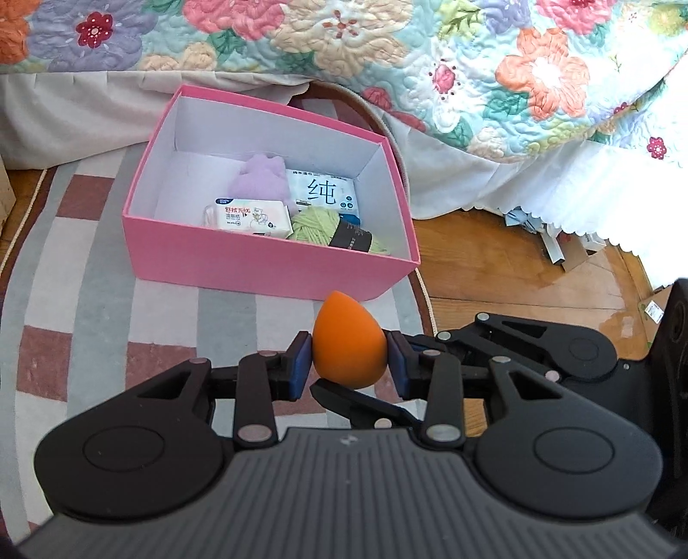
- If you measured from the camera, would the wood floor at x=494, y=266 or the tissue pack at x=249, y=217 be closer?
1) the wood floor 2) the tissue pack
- 2) the tissue pack
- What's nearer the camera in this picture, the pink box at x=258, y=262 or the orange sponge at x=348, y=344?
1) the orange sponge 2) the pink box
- 1) the orange sponge
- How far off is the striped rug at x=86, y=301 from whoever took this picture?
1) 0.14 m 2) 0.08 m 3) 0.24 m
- 3) 0.24 m
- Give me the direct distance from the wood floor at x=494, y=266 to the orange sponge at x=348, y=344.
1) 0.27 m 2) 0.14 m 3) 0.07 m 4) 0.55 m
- 4) 0.55 m
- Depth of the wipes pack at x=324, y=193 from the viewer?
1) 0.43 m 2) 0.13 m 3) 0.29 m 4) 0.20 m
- 1) 0.43 m
